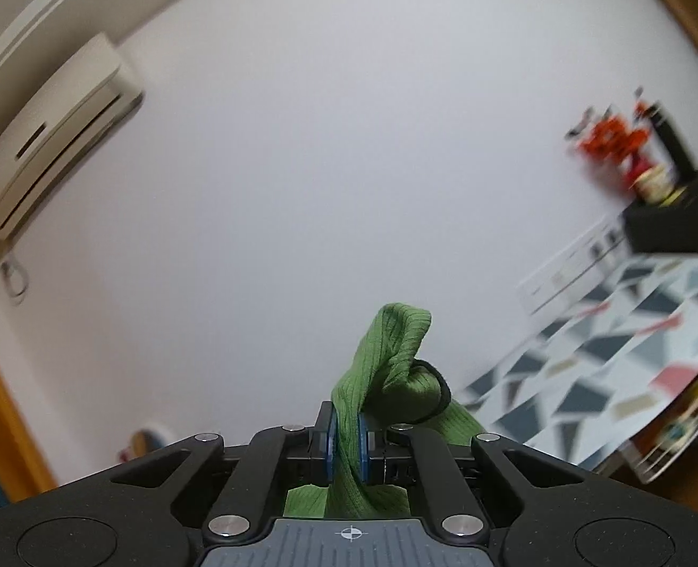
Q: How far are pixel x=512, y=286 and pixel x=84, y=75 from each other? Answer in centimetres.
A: 160.7 cm
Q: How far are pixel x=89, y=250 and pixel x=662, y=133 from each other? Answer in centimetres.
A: 211.6 cm
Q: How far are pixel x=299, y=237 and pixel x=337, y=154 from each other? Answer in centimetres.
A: 27.7 cm
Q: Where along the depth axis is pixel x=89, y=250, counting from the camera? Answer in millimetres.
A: 1162 mm
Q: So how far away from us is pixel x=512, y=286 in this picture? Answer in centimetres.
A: 115.2 cm
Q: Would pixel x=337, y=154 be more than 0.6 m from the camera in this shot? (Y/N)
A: Y
